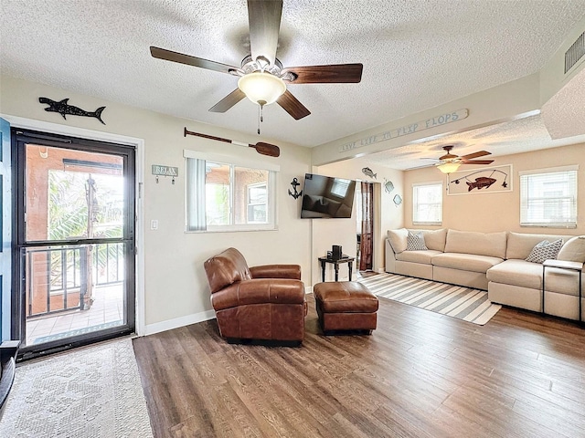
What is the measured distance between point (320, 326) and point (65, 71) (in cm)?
359

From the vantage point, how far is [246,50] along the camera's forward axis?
73.2 inches

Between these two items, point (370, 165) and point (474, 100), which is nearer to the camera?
point (474, 100)

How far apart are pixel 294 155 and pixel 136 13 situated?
2922 millimetres

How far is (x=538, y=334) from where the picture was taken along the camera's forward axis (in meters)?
2.91

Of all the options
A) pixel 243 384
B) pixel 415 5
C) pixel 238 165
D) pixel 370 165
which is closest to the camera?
pixel 415 5

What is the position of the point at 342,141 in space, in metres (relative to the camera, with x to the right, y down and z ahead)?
(0.77, -1.20, 3.90)

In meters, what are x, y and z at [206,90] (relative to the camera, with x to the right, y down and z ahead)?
(-0.85, -1.26, 2.46)

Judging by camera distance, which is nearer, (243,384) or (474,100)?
(243,384)

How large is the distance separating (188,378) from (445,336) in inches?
107

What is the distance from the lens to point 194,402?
1.83 metres

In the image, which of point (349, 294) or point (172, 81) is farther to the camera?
point (349, 294)

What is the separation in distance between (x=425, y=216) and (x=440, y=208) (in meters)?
0.39

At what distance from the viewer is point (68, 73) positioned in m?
2.18

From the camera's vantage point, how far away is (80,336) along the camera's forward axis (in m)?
2.67

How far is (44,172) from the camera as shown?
2.53 metres

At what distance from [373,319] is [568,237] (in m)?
3.85

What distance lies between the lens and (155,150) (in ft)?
9.83

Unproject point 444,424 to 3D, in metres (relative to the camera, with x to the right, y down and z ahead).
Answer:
(0.99, 1.34, 1.63)

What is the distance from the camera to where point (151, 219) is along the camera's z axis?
2955 millimetres

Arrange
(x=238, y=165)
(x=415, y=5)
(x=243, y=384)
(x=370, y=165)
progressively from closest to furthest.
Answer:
(x=415, y=5) → (x=243, y=384) → (x=238, y=165) → (x=370, y=165)

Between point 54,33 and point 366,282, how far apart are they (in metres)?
5.33

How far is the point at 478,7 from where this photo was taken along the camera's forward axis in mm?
1475
